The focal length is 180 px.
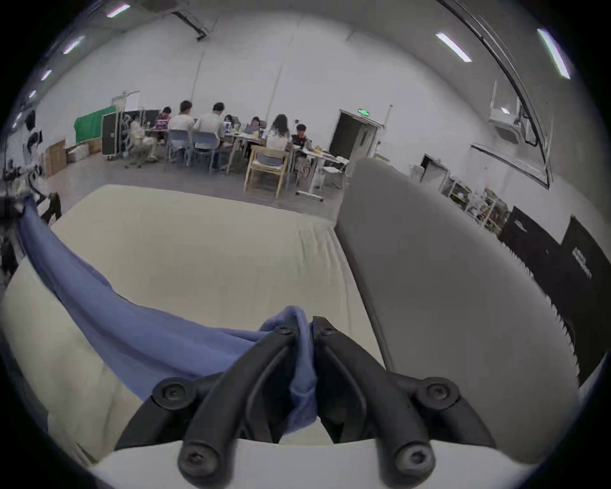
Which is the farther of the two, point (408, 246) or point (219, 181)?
point (219, 181)

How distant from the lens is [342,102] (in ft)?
14.036

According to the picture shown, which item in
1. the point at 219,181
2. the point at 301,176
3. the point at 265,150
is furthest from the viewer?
the point at 301,176

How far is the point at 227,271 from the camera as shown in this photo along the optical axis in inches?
25.63

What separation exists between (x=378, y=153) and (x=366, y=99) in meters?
1.896

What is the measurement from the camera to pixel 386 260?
2.112 feet

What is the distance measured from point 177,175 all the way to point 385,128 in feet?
19.730

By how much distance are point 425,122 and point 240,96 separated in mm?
6301

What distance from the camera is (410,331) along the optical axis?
445 mm

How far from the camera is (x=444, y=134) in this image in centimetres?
488.1

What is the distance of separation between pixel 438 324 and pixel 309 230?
33.46 inches

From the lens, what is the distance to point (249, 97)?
3904mm

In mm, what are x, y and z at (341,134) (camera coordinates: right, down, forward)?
(1199, -3683, 5241)

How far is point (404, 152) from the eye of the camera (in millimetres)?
5357

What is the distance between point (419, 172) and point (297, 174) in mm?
2962

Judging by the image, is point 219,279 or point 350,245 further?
point 350,245

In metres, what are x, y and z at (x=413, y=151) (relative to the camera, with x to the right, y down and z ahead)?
(3.986, -3.453, 5.322)

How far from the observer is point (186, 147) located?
240.2cm

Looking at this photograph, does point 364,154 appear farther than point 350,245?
Yes

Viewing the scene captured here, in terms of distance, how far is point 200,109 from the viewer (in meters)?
3.813

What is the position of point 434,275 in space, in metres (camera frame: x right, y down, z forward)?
(0.353, 0.083, 0.410)

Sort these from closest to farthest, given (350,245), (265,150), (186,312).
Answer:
(186,312) < (350,245) < (265,150)

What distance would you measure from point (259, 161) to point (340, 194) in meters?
2.112
